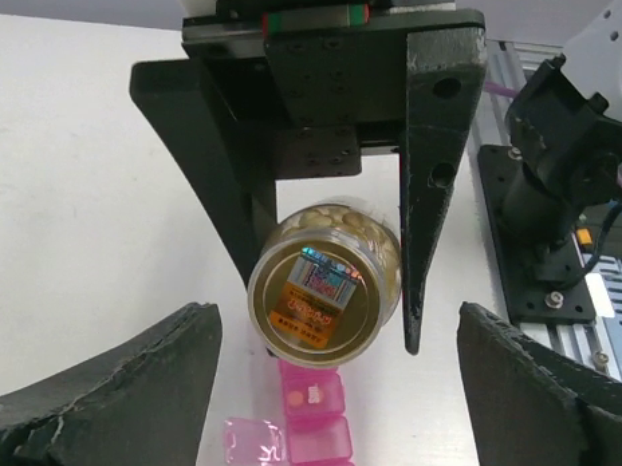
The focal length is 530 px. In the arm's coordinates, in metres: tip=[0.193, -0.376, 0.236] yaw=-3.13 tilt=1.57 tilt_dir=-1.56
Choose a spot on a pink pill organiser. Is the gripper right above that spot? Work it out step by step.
Pink pill organiser: at (315, 447)
Where the gripper would land: (335, 318)
Error right in the picture ≈ 0.000 m
Error up in the picture ≈ 0.029 m (measured parallel to the ground, though from here the point appears below the landing spot)
Picture right, in the arm's axes = (cos(yaw), sin(yaw)) = (cos(-3.13), sin(-3.13)) = (-1.000, -0.012)
Picture up, in the arm's axes = (-sin(yaw), cos(yaw)) = (0.012, -1.000)
Move = error right × picture right + error up × picture up = 0.000 × (-1.000, -0.012) + 0.029 × (0.012, -1.000) = (0.000, -0.029) m
New position = tip + move = (0.193, -0.376) + (0.000, -0.029) = (0.193, -0.405) m
Distance to move = √(0.000² + (-0.029)²) = 0.029 m
Lined up (within 0.02 m)? 0.029 ≥ 0.02, so no
